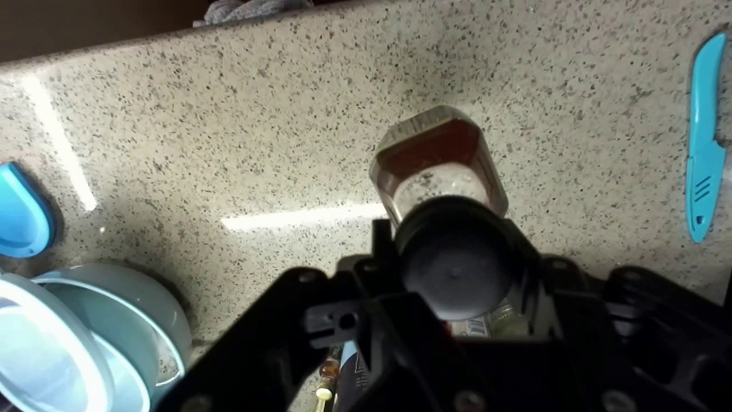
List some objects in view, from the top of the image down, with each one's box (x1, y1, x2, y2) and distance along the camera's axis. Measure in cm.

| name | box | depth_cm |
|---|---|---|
| turquoise knife | [686, 33, 726, 243] | 37.9 |
| blue plastic scoop | [0, 163, 55, 258] | 48.6 |
| light blue bowl | [33, 264, 192, 407] | 43.0 |
| light blue bowl | [0, 274, 114, 412] | 45.7 |
| light blue bowl | [92, 332, 150, 412] | 43.2 |

